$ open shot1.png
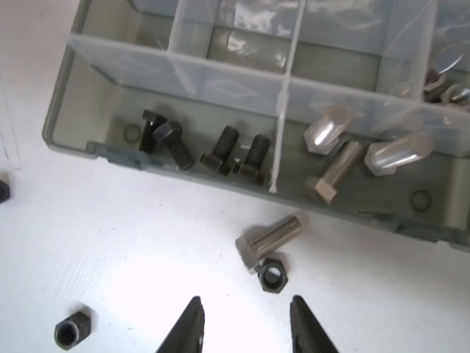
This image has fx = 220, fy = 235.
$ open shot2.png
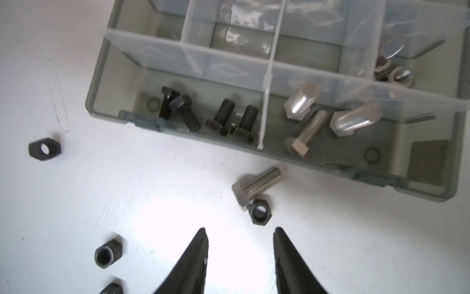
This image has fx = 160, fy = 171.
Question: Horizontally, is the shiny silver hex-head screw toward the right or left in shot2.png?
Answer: Right.

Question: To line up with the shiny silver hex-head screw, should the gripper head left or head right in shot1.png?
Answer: Right.

